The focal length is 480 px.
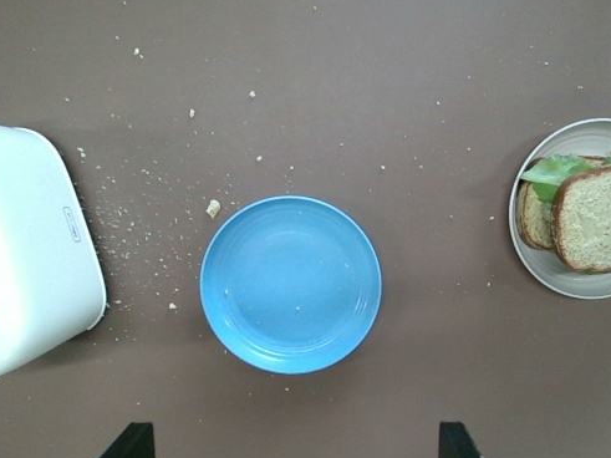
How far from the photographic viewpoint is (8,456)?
0.572m

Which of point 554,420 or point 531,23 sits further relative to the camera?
point 554,420

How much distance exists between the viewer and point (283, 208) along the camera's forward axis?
0.526 meters

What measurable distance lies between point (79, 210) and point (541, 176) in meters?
0.491

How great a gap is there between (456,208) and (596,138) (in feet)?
0.565

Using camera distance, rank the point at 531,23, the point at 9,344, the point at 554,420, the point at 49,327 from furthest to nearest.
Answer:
the point at 554,420 > the point at 531,23 > the point at 49,327 > the point at 9,344

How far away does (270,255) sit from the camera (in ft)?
1.770

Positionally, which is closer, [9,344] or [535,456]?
[9,344]

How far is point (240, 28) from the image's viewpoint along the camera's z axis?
0.526m

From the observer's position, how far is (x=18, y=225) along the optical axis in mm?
419

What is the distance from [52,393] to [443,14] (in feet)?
2.017

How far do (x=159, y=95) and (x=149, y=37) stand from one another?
0.197ft

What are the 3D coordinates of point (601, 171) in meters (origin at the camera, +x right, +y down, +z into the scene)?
(0.297, -0.058, 0.469)

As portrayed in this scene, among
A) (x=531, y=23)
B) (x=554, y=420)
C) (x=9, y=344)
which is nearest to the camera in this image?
(x=9, y=344)

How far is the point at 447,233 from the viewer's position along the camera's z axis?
0.540m

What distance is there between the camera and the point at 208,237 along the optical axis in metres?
0.546

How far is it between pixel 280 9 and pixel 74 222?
12.28 inches

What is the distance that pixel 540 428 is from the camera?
0.555 metres

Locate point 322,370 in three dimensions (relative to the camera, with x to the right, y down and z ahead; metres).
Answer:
(0.020, 0.165, 0.555)

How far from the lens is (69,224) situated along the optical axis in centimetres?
49.9

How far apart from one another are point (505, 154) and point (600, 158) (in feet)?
0.333

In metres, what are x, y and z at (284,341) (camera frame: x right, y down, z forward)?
(-0.024, 0.129, 0.547)
